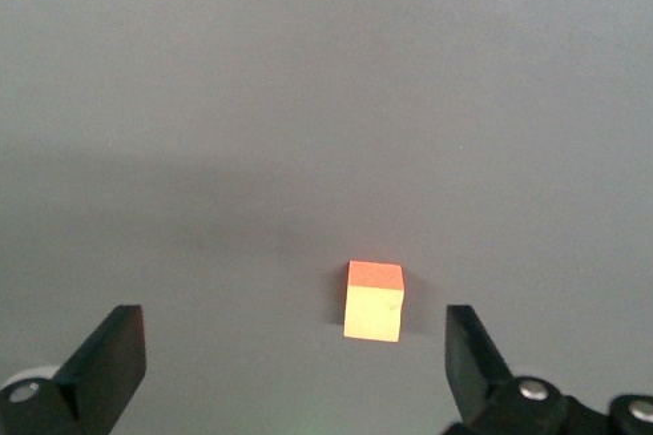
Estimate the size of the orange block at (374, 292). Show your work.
Real span ~ 8.2 cm
Endpoints: (371, 340), (377, 264)
Span in pixels = sqrt((377 - 371)**2 + (340 - 264)**2) = 76 px
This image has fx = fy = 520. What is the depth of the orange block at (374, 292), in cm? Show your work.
Depth = focal length * real span / span in pixels = 520 * 8.2 / 76 = 56.1 cm
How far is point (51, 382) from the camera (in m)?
0.111
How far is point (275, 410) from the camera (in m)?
0.658
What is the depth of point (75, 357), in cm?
12.2
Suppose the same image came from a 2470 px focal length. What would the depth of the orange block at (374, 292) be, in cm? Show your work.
Depth = focal length * real span / span in pixels = 2470 * 8.2 / 76 = 266.5 cm
